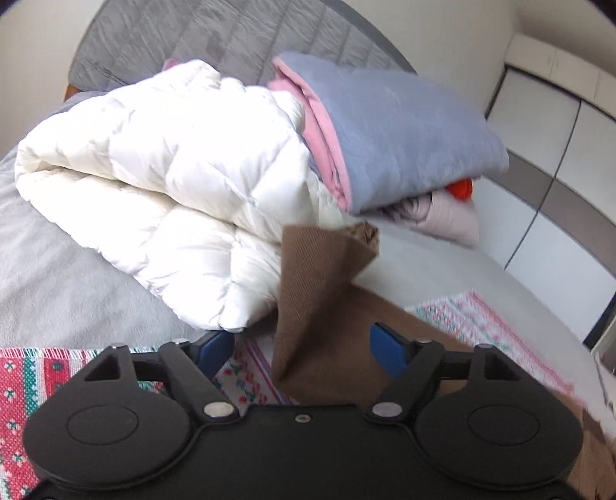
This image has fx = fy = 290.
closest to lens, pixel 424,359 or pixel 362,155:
Pixel 424,359.
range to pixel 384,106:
61.0 cm.
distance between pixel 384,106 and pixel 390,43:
71.5 cm.
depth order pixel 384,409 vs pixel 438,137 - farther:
Pixel 438,137.
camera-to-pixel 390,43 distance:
96.2 cm.
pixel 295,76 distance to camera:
60.7 cm.
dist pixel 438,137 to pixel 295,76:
40.3 cm.
